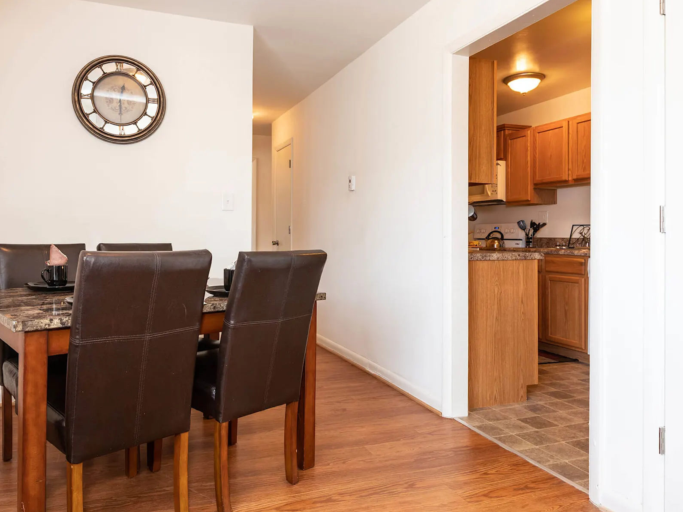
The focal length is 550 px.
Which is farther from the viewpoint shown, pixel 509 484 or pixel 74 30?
pixel 74 30

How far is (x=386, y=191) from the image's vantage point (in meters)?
3.91

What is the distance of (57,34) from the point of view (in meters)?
3.40

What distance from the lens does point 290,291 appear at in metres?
2.02

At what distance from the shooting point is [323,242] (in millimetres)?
5251

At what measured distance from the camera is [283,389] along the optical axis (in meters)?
2.14

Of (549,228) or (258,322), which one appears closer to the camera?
(258,322)

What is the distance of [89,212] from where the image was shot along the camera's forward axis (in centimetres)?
351

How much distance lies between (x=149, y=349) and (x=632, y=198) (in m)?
1.71

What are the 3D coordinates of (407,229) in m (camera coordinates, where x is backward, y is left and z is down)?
(-3.58, -0.44, -0.18)

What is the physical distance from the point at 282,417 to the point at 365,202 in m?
1.83

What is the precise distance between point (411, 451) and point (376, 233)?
1873 millimetres

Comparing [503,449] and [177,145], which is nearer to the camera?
[503,449]

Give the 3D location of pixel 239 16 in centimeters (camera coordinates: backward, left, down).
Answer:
(-364, 68, -161)

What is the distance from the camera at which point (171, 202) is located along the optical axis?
3.68 m

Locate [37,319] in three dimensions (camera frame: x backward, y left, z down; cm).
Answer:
(-160, 86, 18)

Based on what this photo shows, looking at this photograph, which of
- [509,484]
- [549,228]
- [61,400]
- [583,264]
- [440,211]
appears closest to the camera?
[61,400]

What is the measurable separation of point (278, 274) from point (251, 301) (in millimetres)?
132

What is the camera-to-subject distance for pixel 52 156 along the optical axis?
343 cm

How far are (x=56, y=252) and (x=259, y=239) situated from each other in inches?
216

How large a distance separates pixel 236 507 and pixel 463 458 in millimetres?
1044

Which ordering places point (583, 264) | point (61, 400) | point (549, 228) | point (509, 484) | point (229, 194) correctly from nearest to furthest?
point (61, 400) < point (509, 484) < point (229, 194) < point (583, 264) < point (549, 228)

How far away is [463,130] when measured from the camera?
308cm
